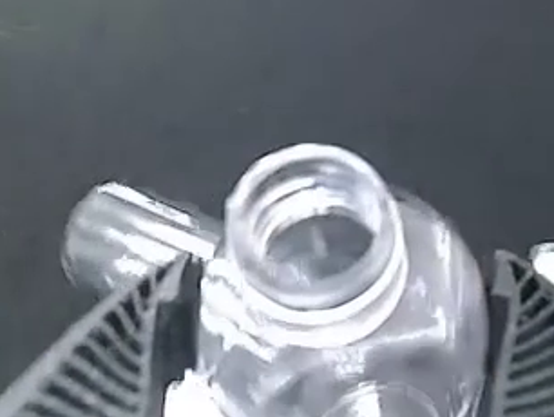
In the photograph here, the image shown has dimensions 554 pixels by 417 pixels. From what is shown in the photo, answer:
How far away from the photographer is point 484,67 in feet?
1.17

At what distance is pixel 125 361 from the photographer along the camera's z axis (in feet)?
0.36

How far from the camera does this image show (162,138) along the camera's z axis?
1.184 feet

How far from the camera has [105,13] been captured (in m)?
0.41

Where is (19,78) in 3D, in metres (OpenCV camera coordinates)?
(-0.123, -0.062, 0.396)

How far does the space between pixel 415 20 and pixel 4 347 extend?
0.738ft

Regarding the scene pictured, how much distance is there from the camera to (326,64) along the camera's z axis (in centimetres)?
37.2

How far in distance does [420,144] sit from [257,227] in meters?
0.24

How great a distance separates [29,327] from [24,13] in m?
0.18

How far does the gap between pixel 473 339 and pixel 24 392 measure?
0.06 metres

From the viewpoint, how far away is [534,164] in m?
0.32

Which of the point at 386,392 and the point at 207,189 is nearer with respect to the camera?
the point at 386,392

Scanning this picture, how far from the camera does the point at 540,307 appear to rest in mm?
115

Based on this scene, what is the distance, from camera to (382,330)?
0.11 meters

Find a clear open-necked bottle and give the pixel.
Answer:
(321, 307)

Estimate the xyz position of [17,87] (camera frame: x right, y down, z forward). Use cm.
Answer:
(-12.3, -5.7, 39.3)

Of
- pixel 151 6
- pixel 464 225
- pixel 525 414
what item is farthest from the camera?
pixel 151 6

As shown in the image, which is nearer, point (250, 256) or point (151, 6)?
point (250, 256)
